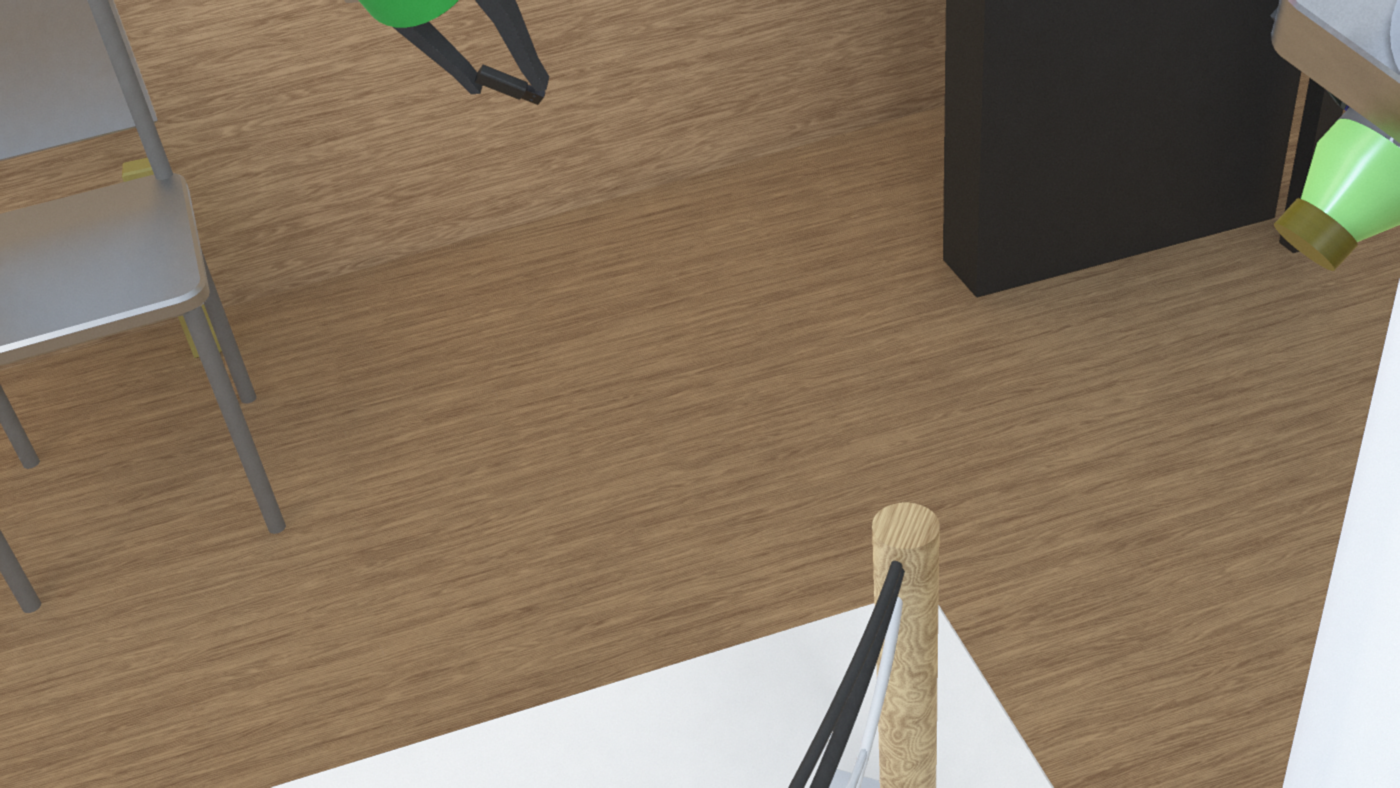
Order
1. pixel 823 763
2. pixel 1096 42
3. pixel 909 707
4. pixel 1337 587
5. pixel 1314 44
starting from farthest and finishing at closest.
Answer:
pixel 1096 42
pixel 909 707
pixel 823 763
pixel 1314 44
pixel 1337 587

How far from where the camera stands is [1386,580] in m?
0.26

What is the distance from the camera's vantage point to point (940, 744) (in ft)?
2.63

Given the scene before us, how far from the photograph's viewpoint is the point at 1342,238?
0.55 m

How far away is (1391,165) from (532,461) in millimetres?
1859

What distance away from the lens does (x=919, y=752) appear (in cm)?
67.6

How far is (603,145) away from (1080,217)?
0.99 meters

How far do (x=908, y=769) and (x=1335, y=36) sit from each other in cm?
40.3

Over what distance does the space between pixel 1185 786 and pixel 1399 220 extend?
4.286ft

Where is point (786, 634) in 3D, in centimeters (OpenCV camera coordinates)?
(5.5, 15.3, 87.9)

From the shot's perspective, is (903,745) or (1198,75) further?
(1198,75)

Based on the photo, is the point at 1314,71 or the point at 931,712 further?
the point at 931,712

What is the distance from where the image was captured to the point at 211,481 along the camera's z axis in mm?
2339

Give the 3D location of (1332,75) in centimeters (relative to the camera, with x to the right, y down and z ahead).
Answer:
(20.9, -10.5, 45.8)

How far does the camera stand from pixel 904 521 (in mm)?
604

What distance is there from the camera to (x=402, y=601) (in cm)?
207.0

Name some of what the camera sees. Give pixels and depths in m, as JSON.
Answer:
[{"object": "plug", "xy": [508, 85], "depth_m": 0.846}]

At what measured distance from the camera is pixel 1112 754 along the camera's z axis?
5.693 ft
